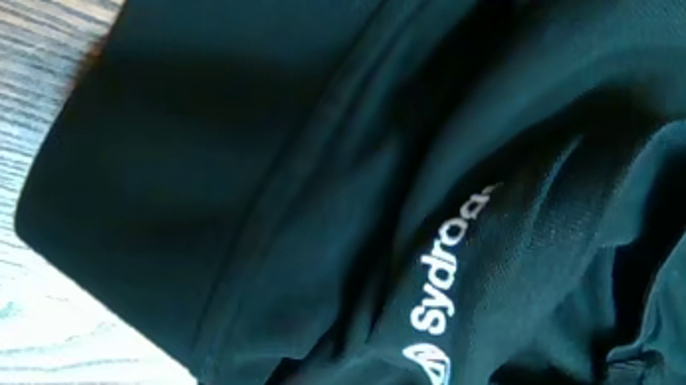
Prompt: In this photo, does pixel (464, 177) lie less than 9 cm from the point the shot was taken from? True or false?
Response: false

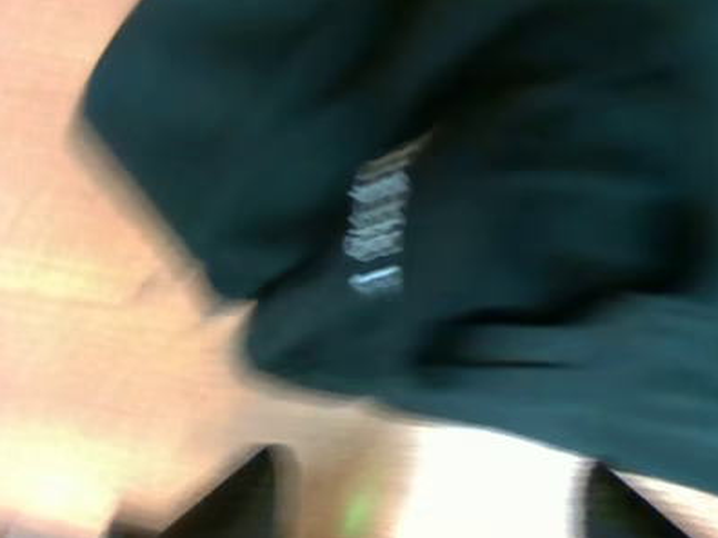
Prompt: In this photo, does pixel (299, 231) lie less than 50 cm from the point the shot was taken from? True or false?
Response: true

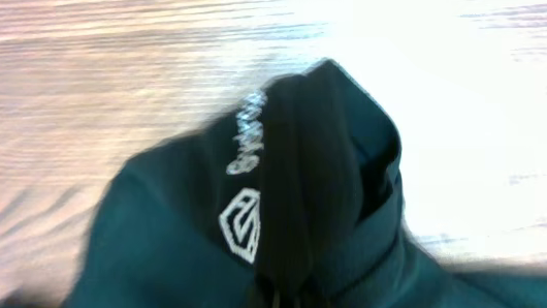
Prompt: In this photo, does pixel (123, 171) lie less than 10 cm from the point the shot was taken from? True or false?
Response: false

